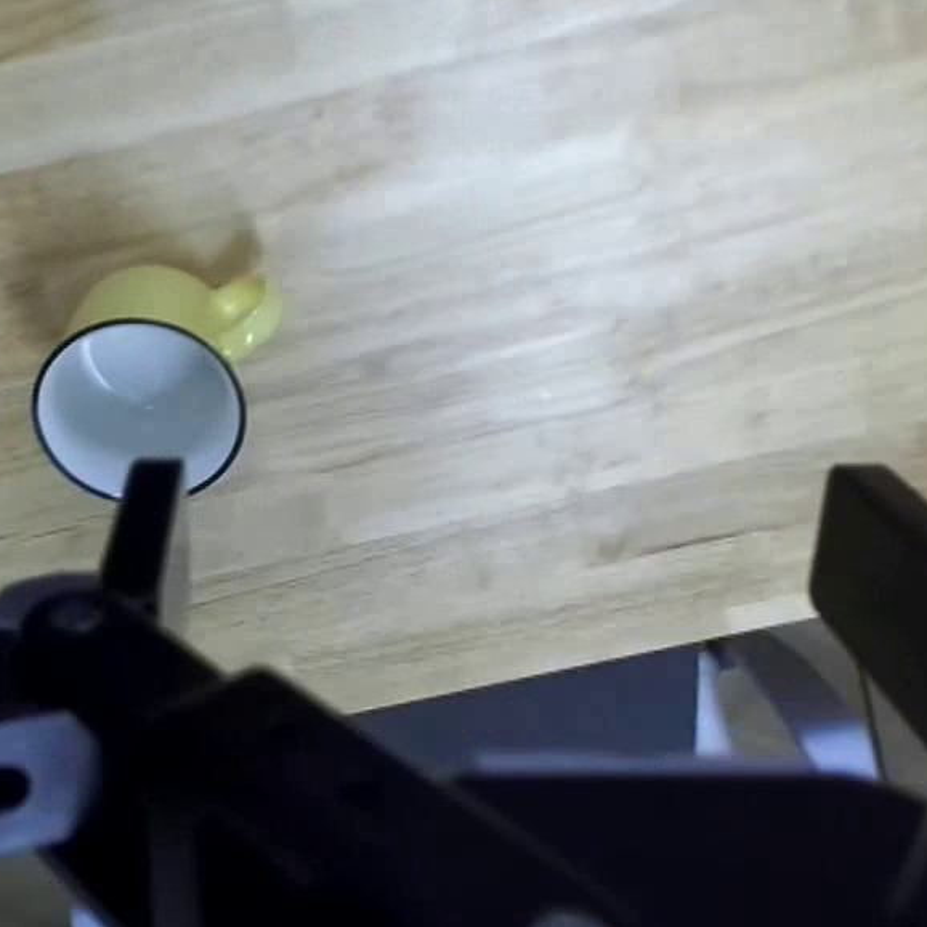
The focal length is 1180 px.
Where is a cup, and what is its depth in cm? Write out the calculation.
Location: (135, 387)
Edge pixels: (113, 498), (180, 272)
Apparent size = √((180 - 113)² + (498 - 272)²) = 236 px
Physical size ≈ 11.2 cm
Depth = focal length · physical size / apparent size = 1180 · 11.2 / 236 = 56.0 cm
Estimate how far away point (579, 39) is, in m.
0.55
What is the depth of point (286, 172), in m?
0.57
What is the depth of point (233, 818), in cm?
8.7
